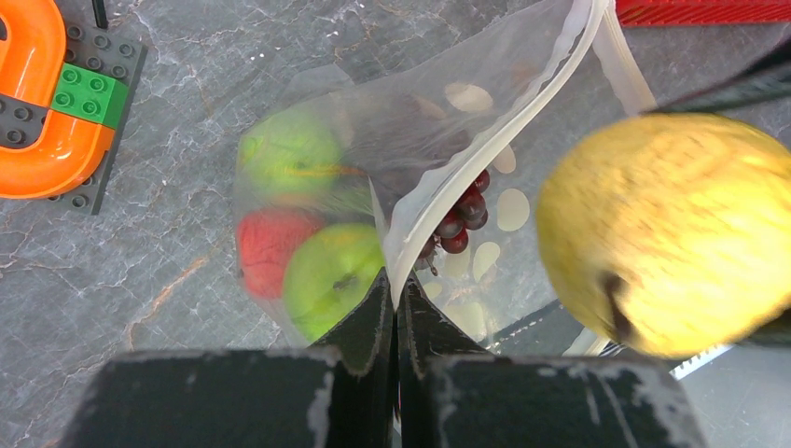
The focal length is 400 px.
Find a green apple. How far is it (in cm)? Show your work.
Pixel: (289, 147)
Opposite edges: (238, 153), (341, 150)
Size in pixels = √((341 − 238)² + (153 − 150)²) = 103 px
True size ≈ 8.1 cm
Depth = focal length × true size ÷ size in pixels = 400 × 8.1 ÷ 103 = 31.5 cm
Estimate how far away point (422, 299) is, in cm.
11.1
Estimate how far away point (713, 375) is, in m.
0.409
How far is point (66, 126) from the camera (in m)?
0.261
